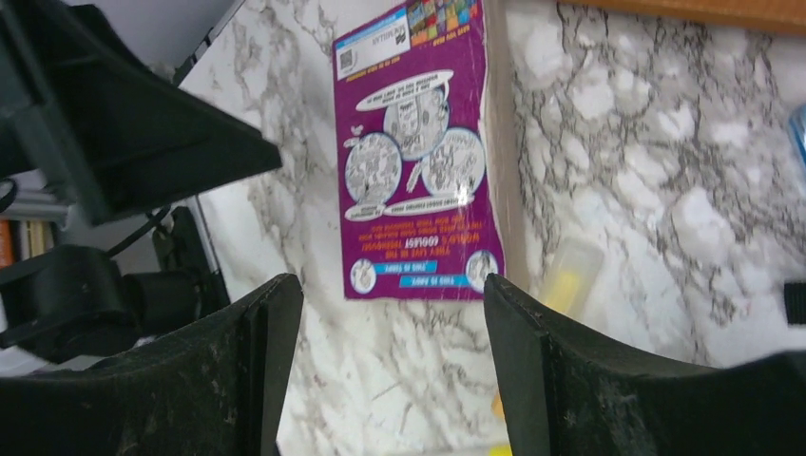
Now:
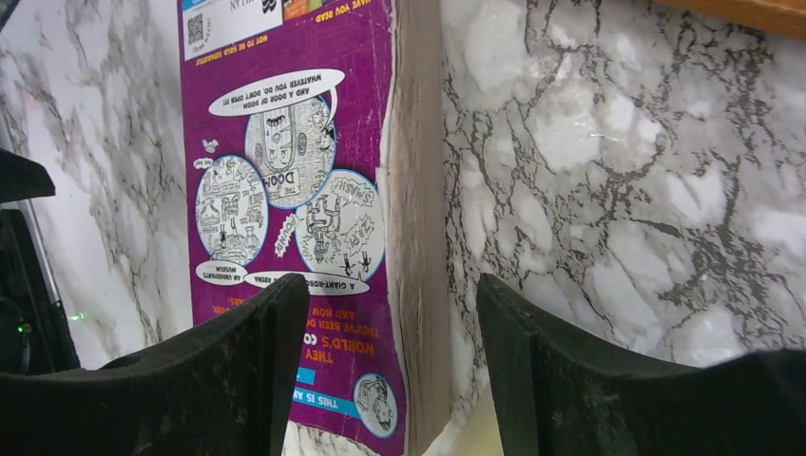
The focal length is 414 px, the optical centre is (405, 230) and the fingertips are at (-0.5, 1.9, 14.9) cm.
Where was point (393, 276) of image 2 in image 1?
[492, 183]
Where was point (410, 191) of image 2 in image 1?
[498, 135]
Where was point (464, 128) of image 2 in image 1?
[527, 102]
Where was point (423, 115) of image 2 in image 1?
[503, 93]
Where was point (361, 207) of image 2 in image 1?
[467, 149]
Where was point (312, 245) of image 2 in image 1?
[433, 179]
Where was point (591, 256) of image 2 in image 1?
[615, 169]
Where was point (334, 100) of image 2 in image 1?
[446, 88]
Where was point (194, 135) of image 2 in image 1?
[345, 125]
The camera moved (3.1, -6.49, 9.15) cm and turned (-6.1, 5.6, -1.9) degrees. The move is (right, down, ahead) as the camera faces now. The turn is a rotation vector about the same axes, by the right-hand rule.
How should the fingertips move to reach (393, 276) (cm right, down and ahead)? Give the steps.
In image 1: (492, 183)
Lens distortion: small
Corrected for the turn = (492, 183) rotated by (6.1, -5.6, 1.9) degrees = (454, 141)
Shift in y = 141 - 276 = -135 px
Pixels from centre = 141 - 230 = -89 px
Depth = (focal length × move down - pixels from centre × move ahead) / shift = (414 × (-6.49) - (-89) × 9.15) / (-135) = (-2686.86 - (-814.35)) / (-135) = -1872.51 / (-135) = 13.9 cm
Right of the camera = (x - centre x) × depth / focal length = (393 - 405) × 13.9 / 414 = -0.4 cm
Down from the camera = (y - centre y) × depth / focal length = (276 - 230) × 13.9 / 414 = 1.5 cm
Offset = (right, down, depth) - fingertips = (-0.4, 1.5, 13.9) - (-0.5, 1.9, 14.9) = (0.1, -0.4, -1.0) cm
Between the fingers? maybe
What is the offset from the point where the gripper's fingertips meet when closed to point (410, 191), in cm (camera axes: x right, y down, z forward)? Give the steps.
In image 1: (498, 135)
Lens distortion: small
Corrected for the turn = (498, 135) rotated by (6.1, -5.6, 1.9) degrees = (462, 92)
Shift in y = 92 - 191 = -99 px
Pixels from centre = 92 - 230 = -138 px
Depth = (focal length × move down - pixels from centre × move ahead) / shift = (414 × (-6.49) - (-138) × 9.15) / (-99) = (-2686.86 - (-1262.7)) / (-99) = -1424.16 / (-99) = 14.4 cm
Right of the camera = (x - centre x) × depth / focal length = (410 - 405) × 14.4 / 414 = 0.2 cm
Down from the camera = (y - centre y) × depth / focal length = (191 - 230) × 14.4 / 414 = -1.4 cm
Offset = (right, down, depth) - fingertips = (0.2, -1.4, 14.4) - (-0.5, 1.9, 14.9) = (0.7, -3.3, -0.5) cm
Between the fingers? no
